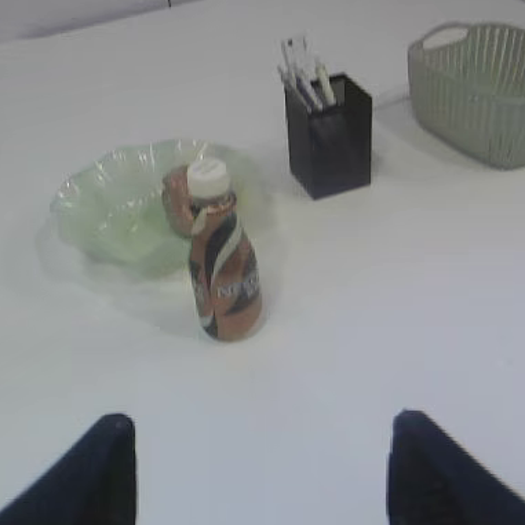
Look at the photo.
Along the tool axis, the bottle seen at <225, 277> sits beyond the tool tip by 408 mm.
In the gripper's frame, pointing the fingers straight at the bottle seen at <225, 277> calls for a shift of 24 mm left and 119 mm down.
